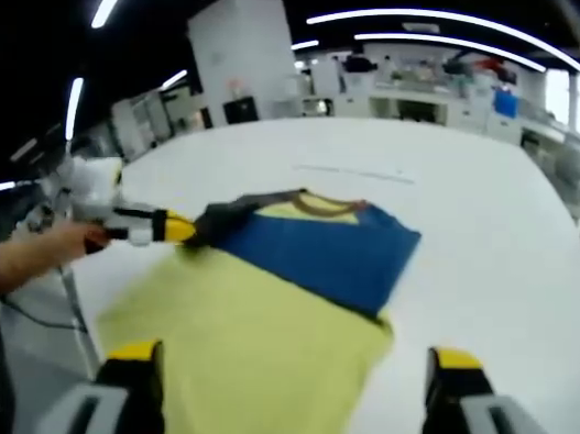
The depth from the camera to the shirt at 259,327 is 9 in.
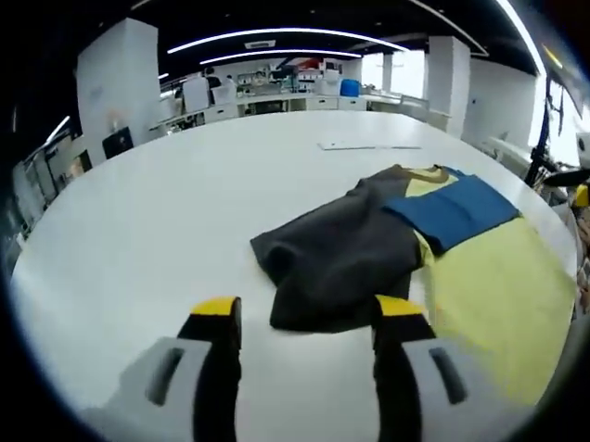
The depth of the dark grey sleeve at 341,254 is 6 in.
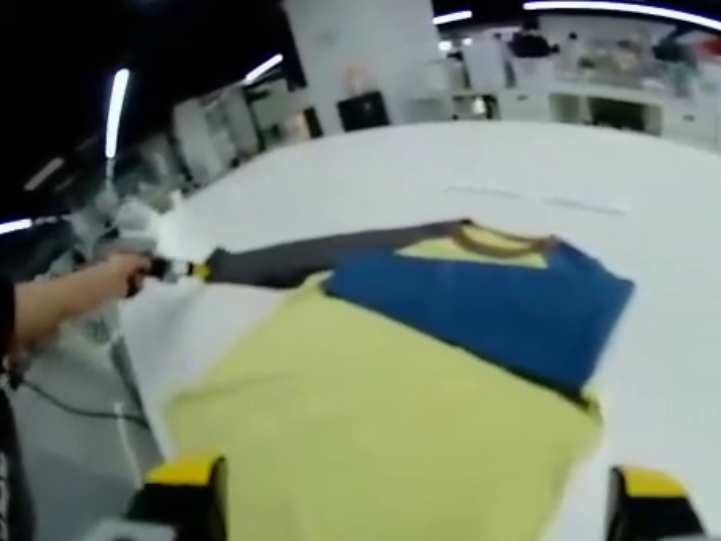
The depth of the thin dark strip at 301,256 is 19 in.
